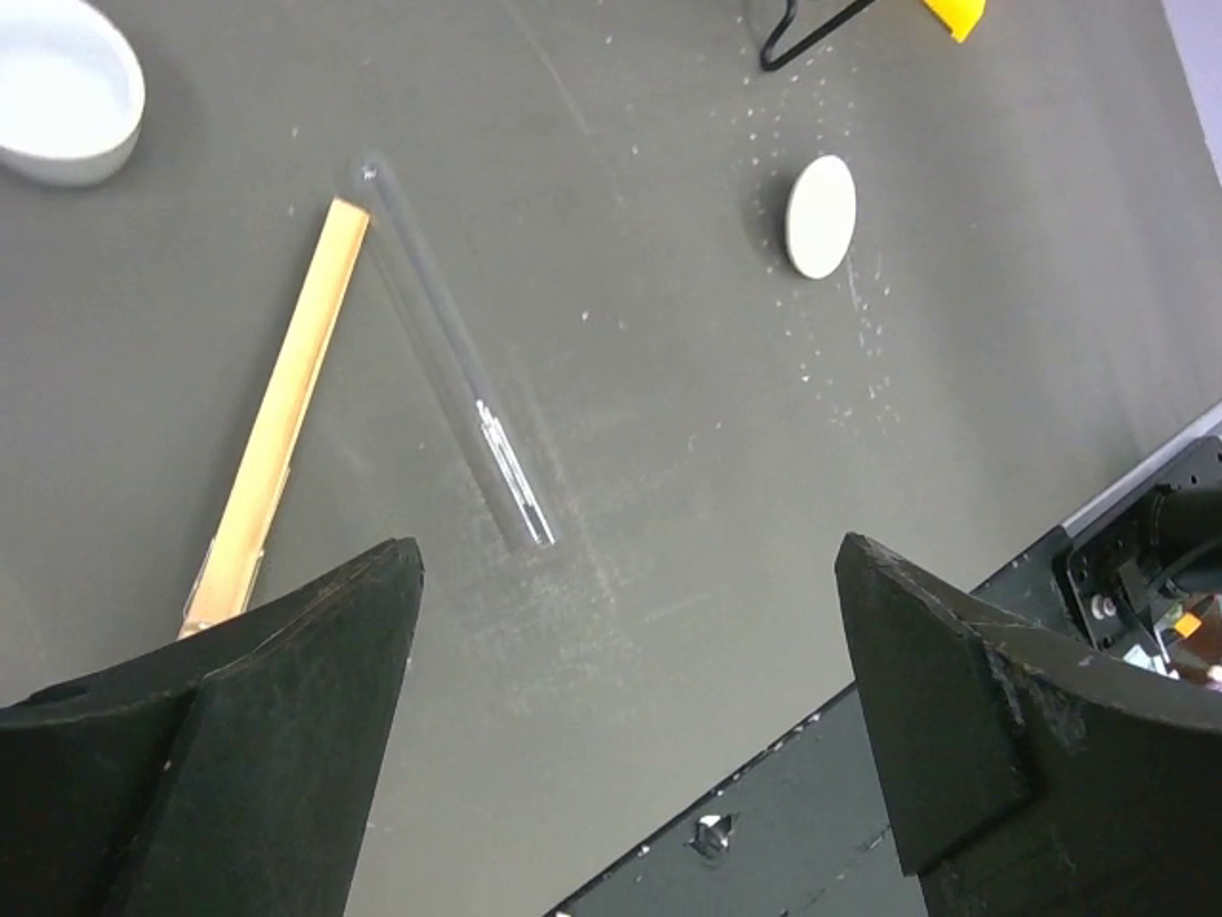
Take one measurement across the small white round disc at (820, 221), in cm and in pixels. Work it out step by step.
Actual span: about 5.3 cm
Opposite edges: (814, 278), (828, 155)
Apparent span = sqrt((828 - 814)^2 + (278 - 155)^2) = 124 px
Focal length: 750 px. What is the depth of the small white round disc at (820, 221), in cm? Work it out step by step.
Distance = focal length * actual span / apparent span = 750 * 5.3 / 124 = 32.1 cm
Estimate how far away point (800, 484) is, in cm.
33.4
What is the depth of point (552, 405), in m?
0.281
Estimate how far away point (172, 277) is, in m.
0.226
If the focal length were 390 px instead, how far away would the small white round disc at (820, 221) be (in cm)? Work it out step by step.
Distance = focal length * actual span / apparent span = 390 * 5.3 / 124 = 16.7 cm
